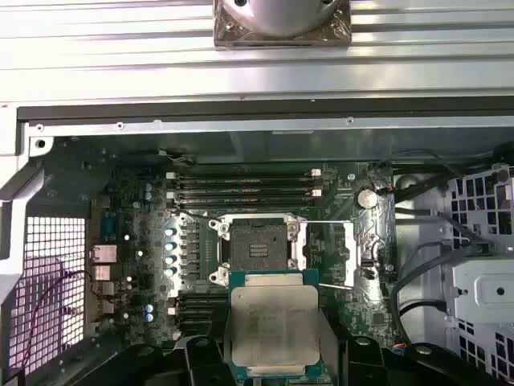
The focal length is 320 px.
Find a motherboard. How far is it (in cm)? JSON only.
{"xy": [175, 225], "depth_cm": 33.4}
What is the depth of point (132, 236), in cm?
33.4
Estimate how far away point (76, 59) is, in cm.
20.0
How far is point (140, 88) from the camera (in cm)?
19.6
